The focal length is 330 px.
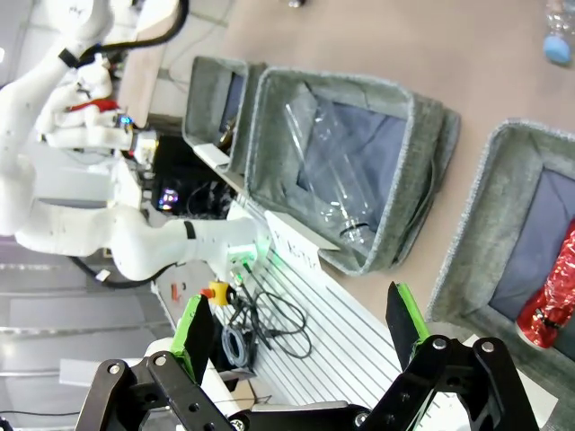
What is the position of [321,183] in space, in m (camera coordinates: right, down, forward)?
(0.054, -0.062, 0.524)

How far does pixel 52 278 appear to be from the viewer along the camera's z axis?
11.207ft

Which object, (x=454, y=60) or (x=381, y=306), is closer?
(x=454, y=60)

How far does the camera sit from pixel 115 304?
12.131 ft

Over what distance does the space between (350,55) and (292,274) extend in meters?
0.518

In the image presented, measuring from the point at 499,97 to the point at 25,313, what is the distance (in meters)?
4.339

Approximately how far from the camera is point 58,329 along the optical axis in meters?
2.983

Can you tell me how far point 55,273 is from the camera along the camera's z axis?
3496 mm

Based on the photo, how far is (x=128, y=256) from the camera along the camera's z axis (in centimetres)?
70.7

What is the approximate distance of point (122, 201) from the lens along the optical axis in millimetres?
2019

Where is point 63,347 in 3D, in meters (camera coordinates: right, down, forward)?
(-2.494, 1.388, 2.851)

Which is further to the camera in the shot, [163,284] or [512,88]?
[163,284]

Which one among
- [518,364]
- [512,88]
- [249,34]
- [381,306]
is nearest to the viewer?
[518,364]

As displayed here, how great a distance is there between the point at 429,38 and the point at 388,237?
283 mm

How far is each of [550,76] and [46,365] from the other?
403.4cm

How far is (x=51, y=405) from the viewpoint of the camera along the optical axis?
2.263 metres

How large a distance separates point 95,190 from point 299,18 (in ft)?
17.526

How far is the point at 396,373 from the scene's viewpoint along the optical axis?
21.96 inches

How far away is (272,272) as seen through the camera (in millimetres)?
857

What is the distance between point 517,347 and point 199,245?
0.762 metres

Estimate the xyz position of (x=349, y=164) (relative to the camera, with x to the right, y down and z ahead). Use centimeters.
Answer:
(9.3, -8.6, 48.0)

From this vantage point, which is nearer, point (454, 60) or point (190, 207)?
point (454, 60)

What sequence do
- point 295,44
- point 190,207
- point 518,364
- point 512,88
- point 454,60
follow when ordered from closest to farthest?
point 518,364 < point 512,88 < point 454,60 < point 295,44 < point 190,207
